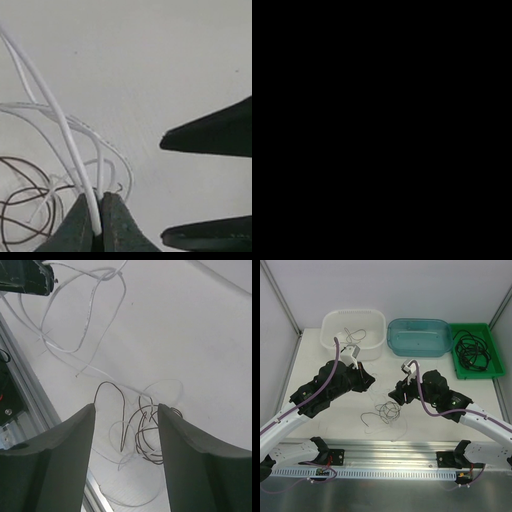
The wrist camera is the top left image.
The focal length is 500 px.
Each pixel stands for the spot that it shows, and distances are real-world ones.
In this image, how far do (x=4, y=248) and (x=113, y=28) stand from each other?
0.844 ft

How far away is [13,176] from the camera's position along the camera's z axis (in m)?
0.44

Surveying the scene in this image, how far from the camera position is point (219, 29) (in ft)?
2.01

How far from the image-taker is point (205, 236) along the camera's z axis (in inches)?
8.43

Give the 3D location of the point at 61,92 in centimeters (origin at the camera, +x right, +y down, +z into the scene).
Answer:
(-6.4, -3.2, 48.5)

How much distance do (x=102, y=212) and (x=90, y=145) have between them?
0.36 m

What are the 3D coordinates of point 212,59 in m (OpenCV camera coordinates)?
(0.102, -0.078, 0.596)

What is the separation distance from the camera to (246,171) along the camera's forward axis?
1.900 feet

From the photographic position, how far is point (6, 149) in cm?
44.4

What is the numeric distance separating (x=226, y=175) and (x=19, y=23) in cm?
27.9

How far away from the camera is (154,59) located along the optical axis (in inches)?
21.72

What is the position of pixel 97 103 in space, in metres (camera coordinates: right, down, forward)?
(-0.029, -0.022, 0.502)

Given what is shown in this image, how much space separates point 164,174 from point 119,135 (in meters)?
0.07

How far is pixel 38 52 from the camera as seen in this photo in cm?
48.3

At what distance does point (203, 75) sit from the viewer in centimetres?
58.3

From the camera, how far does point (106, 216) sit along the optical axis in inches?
4.68
